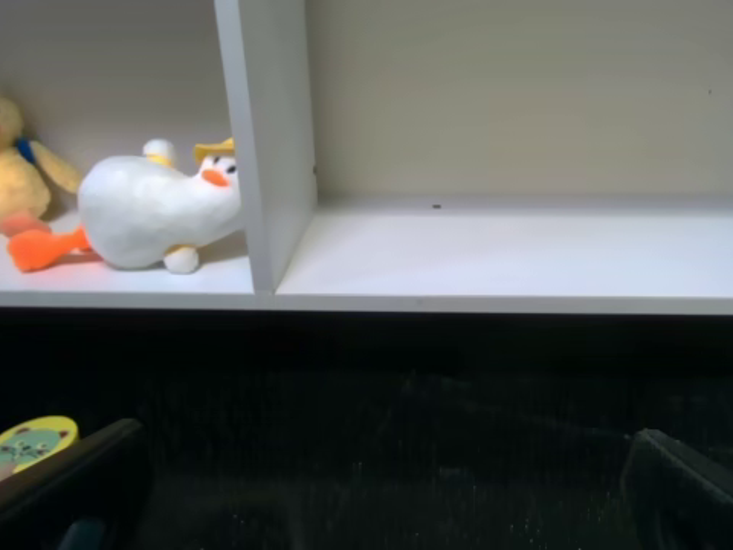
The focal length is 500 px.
In the wrist camera image, what side-to-side and up-down translation aligns the tool tip with the yellow rattle?
[A] right 22 centimetres and up 16 centimetres
[B] right 22 centimetres and down 16 centimetres
[C] left 22 centimetres and down 16 centimetres
[D] left 22 centimetres and up 16 centimetres
Answer: [C] left 22 centimetres and down 16 centimetres
Check: the white plush duck lies to the left of the end effector?
[A] Yes
[B] No
Answer: [A] Yes
